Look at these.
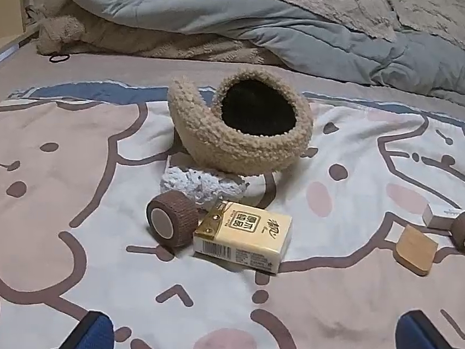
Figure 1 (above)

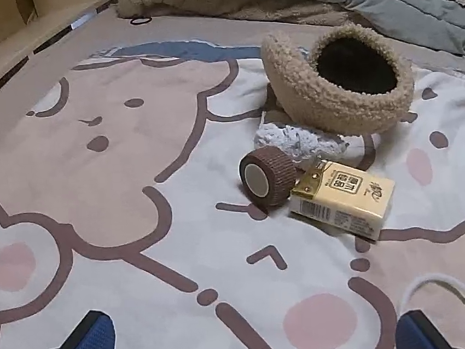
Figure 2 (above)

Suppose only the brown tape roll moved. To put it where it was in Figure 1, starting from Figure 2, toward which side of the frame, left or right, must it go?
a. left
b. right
a.
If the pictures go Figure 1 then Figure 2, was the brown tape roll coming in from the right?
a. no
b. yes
a.
